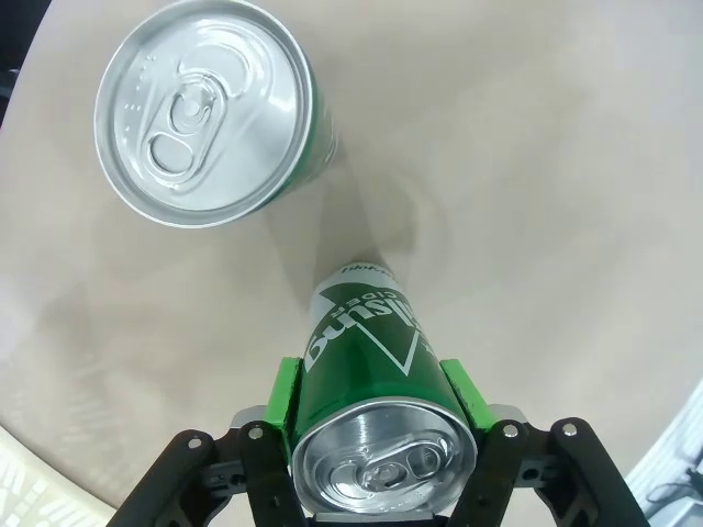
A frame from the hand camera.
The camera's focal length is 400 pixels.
Which is the more faraway one, the surface at (556, 284) or the surface at (182, 193)?

The surface at (556, 284).

what is distance of the surface at (30, 238) to the camera
(in centimetres)

21.4 centimetres.

Of the surface at (91, 156) and the surface at (81, 328), which one is farther from the camera?

The surface at (81, 328).

Give me the range from the camera to the surface at (461, 227). (in centimetres)

21.4 centimetres.

What is the depth value of the surface at (600, 358) (centimetres)?

23.9 centimetres.

How far is the surface at (182, 193) located from the surface at (30, 238) (centimetres)?

22.8 centimetres.

Checking: how far is the surface at (81, 328) from the surface at (600, 358) (centimetres)?

36.5 centimetres.

I need the actual distance from the surface at (91, 156) to the surface at (556, 284), not the on-screen one. (in centimetres)

29.6 centimetres.

